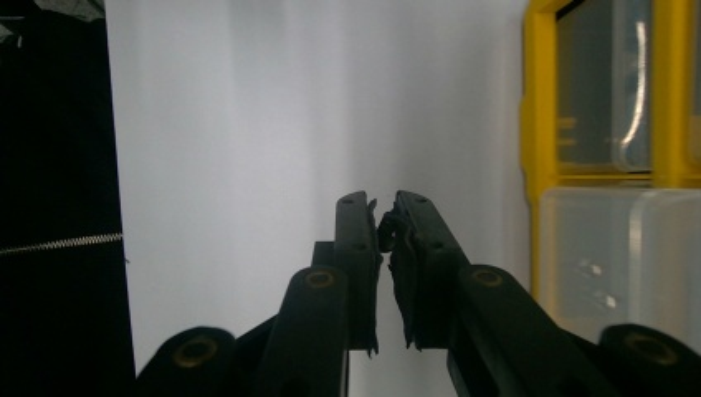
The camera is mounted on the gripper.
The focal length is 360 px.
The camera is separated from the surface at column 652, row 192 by 19 cm.
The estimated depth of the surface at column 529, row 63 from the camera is 27 cm.
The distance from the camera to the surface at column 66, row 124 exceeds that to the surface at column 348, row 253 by 18 cm.
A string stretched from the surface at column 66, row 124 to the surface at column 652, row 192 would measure 38 cm.
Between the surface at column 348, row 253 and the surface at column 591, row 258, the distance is 23 cm.
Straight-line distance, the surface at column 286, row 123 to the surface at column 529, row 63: 19 cm.
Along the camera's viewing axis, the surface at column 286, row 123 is 27 cm out.
